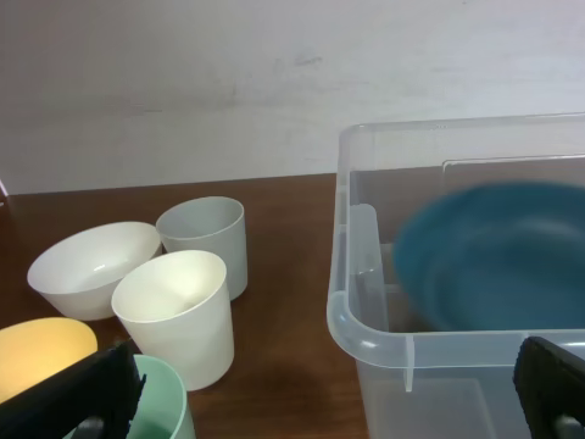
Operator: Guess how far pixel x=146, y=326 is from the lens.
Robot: Roughly 10.0 in.
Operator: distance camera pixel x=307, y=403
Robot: Roughly 11.1 in.
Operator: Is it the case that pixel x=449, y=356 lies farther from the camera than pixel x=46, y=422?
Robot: Yes.
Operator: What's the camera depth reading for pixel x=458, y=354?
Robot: Roughly 4.2 in.
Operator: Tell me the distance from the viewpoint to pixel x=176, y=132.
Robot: Roughly 24.8 in.
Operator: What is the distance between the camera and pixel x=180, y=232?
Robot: Roughly 14.9 in.
